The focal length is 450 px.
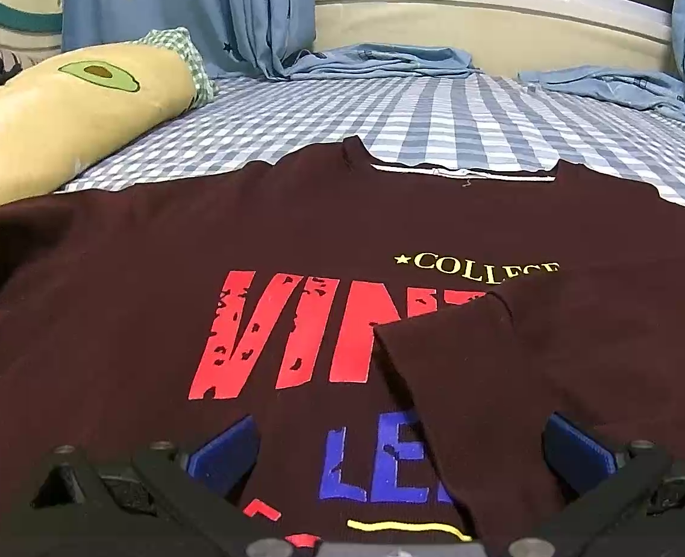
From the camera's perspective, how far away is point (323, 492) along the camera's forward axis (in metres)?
0.13

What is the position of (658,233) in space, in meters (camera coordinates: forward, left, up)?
(0.273, -0.233, 0.039)

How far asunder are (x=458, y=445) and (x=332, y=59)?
1247 millimetres

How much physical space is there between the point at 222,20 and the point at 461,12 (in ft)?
2.39

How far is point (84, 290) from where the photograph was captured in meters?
0.23

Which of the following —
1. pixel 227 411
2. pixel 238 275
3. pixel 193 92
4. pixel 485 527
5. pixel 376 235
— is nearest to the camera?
pixel 485 527

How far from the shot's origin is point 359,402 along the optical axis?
16.0cm

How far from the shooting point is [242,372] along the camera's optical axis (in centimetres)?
18.0

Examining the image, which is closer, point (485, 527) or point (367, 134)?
point (485, 527)

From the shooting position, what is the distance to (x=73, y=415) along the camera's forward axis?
154mm

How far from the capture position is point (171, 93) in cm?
70.9

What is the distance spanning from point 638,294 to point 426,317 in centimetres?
12.0

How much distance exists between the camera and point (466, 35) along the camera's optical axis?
1.20m

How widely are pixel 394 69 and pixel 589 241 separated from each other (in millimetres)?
1030

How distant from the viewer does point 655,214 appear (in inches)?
11.86

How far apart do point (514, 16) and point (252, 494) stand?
57.22 inches

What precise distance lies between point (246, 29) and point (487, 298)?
1.23m

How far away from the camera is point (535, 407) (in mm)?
149

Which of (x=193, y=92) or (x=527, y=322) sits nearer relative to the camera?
(x=527, y=322)

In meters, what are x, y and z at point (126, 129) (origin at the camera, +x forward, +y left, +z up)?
(0.592, 0.330, 0.226)

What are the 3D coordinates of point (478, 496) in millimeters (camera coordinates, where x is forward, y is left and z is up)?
(120, -40, -66)

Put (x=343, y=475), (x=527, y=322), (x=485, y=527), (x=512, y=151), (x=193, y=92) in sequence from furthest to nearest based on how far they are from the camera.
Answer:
(x=193, y=92) > (x=512, y=151) > (x=527, y=322) > (x=343, y=475) > (x=485, y=527)
